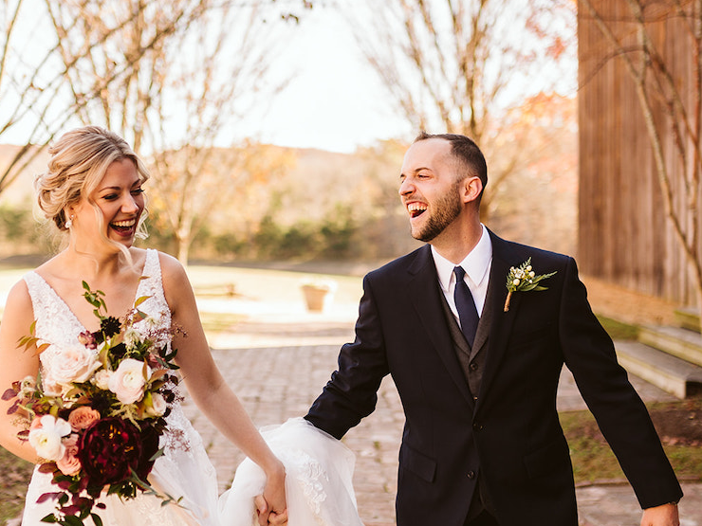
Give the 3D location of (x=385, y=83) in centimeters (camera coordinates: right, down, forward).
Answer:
(59, -306, 1534)

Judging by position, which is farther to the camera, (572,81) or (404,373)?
(572,81)

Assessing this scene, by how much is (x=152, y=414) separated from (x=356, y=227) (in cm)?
3296

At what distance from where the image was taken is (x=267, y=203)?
35.8 metres

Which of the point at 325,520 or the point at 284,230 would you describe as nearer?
the point at 325,520

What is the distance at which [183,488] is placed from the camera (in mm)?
2859

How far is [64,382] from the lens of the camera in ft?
7.60

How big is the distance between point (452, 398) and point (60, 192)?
138 centimetres

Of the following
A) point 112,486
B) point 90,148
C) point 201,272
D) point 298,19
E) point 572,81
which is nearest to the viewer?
point 112,486

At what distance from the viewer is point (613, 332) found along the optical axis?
13.7 metres

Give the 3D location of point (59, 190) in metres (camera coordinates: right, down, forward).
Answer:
(-0.92, -0.23, 2.80)

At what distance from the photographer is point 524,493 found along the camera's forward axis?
270 cm

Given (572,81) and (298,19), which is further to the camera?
(572,81)

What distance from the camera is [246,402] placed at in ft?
29.6

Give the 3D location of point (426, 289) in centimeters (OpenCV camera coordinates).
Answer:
(23, 8, 282)

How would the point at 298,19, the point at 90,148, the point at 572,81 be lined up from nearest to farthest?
the point at 90,148, the point at 298,19, the point at 572,81

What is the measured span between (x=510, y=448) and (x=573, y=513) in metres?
0.30

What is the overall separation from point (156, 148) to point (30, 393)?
566 inches

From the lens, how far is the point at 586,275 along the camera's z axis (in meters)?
17.3

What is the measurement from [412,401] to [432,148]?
79 centimetres

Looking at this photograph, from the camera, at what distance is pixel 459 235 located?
9.38ft

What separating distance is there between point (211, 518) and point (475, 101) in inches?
468

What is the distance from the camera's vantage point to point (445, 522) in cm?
270
